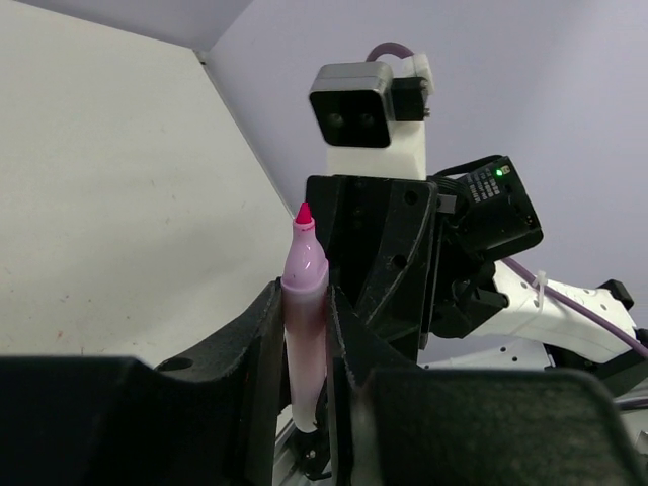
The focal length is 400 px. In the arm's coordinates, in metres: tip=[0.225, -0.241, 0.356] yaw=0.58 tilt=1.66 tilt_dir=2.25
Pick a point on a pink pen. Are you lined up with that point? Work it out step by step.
Pink pen: pixel (305, 280)
Spot straight below the gripper: left of the picture
Offset right in the picture ~ -0.012 m (measured in the arm's xy plane; from this camera angle, the point appears right of the landing spot)
Offset up in the picture ~ -0.009 m
Picture right, in the arm's axes = (cos(yaw), sin(yaw)) = (cos(0.58), sin(0.58)) = (0.836, 0.548)
Picture up, in the arm's axes = (-sin(yaw), cos(yaw)) = (-0.548, 0.836)
Move = offset right * picture right + offset up * picture up = -0.012 * (0.836, 0.548) + (-0.009) * (-0.548, 0.836) = (-0.005, -0.014) m
Goal = tip + move = (0.225, -0.241) + (-0.005, -0.014) = (0.220, -0.255) m
Length of the move = sqrt((-0.005)**2 + (-0.014)**2) = 0.015 m
Lined up (within 0.02 m)? 0.015 < 0.02, so yes
